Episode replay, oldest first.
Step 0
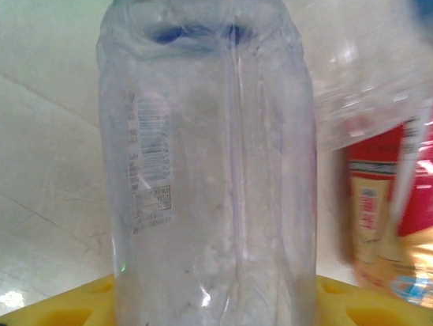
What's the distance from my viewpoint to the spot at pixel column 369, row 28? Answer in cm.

17 cm

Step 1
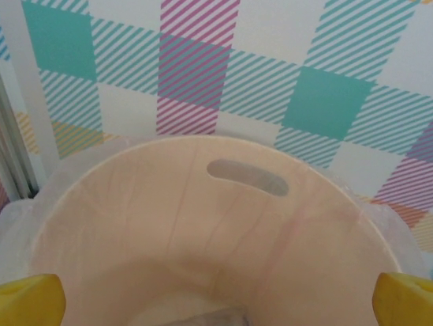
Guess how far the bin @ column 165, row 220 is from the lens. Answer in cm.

36 cm

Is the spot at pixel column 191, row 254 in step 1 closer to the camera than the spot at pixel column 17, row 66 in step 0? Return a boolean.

false

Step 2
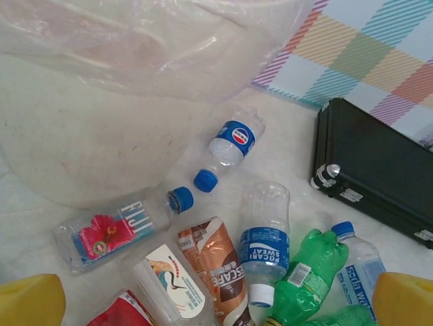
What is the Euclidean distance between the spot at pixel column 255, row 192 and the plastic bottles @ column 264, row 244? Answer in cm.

8 cm

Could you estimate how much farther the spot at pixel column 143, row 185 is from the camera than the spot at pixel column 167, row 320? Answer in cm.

5 cm

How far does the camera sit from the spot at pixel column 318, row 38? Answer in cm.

58 cm

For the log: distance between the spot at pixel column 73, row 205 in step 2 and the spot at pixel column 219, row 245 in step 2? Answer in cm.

18 cm

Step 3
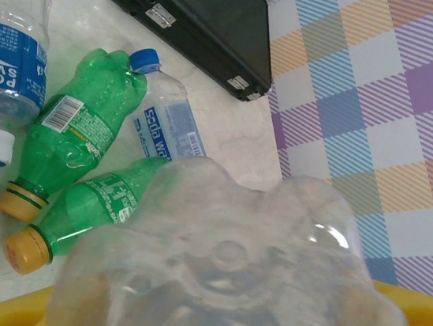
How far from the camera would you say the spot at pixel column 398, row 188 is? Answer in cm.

60 cm

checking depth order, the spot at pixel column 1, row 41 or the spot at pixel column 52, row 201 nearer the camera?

the spot at pixel column 1, row 41

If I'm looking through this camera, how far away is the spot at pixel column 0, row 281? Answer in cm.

22 cm

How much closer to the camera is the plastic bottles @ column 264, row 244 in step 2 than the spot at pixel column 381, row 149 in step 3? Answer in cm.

24 cm

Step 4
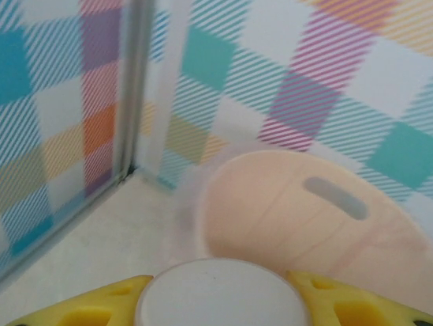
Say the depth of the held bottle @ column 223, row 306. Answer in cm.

7 cm

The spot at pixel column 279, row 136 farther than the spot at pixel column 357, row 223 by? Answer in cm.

14 cm

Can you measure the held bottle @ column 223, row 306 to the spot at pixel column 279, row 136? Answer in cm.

49 cm

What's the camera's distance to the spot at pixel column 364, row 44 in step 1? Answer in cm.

34 cm

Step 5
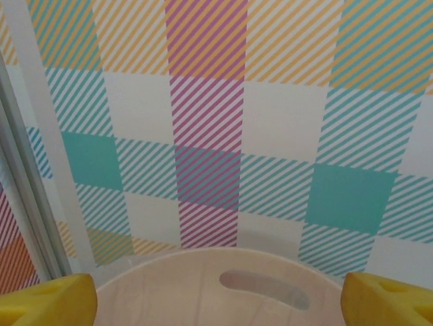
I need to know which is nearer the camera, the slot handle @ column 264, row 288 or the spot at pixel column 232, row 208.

the slot handle @ column 264, row 288

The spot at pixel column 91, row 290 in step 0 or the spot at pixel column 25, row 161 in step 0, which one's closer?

the spot at pixel column 91, row 290 in step 0

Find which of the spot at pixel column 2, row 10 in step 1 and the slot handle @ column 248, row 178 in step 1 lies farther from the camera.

the spot at pixel column 2, row 10 in step 1

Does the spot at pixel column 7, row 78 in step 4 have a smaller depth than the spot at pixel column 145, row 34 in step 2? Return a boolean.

false

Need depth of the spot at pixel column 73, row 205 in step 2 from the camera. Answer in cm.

36 cm

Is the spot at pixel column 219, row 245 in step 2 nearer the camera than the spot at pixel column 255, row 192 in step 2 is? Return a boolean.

true

